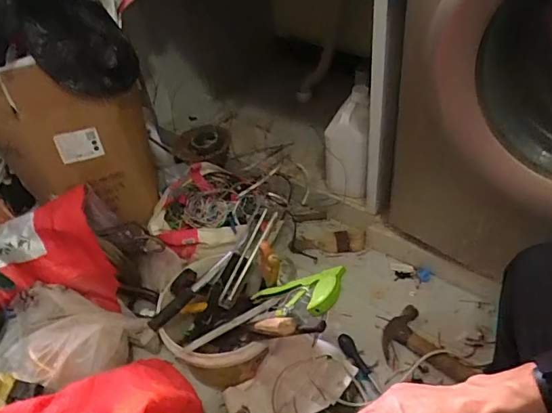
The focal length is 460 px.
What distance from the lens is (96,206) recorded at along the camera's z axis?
968 millimetres

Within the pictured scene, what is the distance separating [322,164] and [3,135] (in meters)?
0.758

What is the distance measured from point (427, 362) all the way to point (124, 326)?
590 millimetres

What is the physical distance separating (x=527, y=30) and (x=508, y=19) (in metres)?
0.086

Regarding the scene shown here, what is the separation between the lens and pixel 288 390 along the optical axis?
2.752ft

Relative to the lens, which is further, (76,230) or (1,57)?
(76,230)

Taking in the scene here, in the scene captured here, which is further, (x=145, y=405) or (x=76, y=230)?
(x=76, y=230)

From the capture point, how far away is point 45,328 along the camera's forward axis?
856 mm

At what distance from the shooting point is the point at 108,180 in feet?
3.236

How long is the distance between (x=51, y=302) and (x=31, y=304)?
6.2cm

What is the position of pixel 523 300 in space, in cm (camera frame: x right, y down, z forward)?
(28.4, 10.8, 52.0)

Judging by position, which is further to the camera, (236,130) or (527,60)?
(236,130)

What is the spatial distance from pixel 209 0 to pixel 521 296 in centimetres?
94.8

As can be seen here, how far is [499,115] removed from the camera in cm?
83.7

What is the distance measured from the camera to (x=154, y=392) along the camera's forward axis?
0.651 meters

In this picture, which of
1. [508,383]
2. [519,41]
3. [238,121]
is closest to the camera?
[508,383]

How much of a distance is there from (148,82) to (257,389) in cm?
92.6

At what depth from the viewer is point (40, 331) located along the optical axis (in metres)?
0.851

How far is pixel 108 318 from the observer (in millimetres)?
925

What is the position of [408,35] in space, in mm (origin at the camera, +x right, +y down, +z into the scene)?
(213, -274, 738)

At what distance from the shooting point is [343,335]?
0.933 meters

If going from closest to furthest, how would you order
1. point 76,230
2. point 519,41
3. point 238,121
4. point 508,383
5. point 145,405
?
point 508,383
point 145,405
point 519,41
point 76,230
point 238,121

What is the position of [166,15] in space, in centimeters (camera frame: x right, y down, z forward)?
(-27.6, -48.4, 119.0)
